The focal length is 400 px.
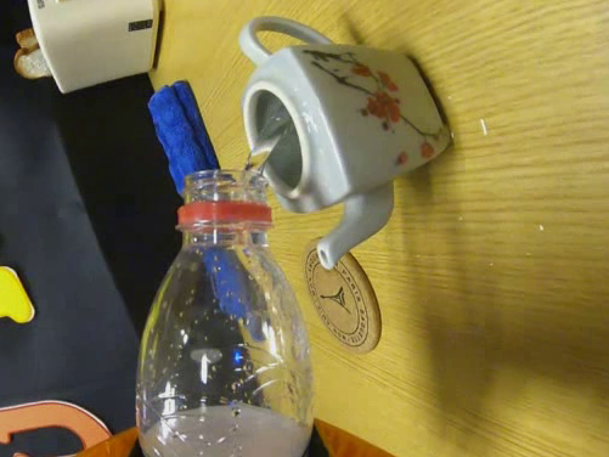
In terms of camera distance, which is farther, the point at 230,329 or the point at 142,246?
the point at 142,246

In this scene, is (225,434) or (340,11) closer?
(225,434)

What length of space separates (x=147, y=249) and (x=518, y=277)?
0.52 metres

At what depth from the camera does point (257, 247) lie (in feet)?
0.36

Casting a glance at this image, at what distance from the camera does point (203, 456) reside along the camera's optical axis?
83 mm

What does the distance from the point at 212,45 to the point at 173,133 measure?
14.5 centimetres

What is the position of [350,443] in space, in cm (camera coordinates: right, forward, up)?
(1.9, 10.9, -7.8)

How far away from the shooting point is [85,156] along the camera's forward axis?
50.7 cm

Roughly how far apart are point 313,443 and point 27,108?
24.45 inches

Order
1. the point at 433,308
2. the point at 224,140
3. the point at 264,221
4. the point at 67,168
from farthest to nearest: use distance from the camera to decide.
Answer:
the point at 67,168
the point at 224,140
the point at 433,308
the point at 264,221

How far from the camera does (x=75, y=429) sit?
20.69 inches

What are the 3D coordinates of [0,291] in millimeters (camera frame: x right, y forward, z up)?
(-464, 458, -99)

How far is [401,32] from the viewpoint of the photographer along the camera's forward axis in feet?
0.46

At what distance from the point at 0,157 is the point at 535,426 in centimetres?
68.2

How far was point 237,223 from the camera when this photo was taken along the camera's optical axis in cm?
10.6

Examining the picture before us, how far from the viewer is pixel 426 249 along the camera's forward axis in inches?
7.14

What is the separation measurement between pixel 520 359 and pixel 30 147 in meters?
0.63

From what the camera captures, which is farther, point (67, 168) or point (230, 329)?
point (67, 168)

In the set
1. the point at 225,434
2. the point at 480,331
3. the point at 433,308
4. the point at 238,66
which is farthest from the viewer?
the point at 238,66

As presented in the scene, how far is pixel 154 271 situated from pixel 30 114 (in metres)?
0.35

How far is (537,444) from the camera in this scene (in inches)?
5.16

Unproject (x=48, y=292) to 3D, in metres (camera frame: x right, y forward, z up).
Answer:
(-0.388, 0.491, -0.104)

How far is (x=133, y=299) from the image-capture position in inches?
21.34
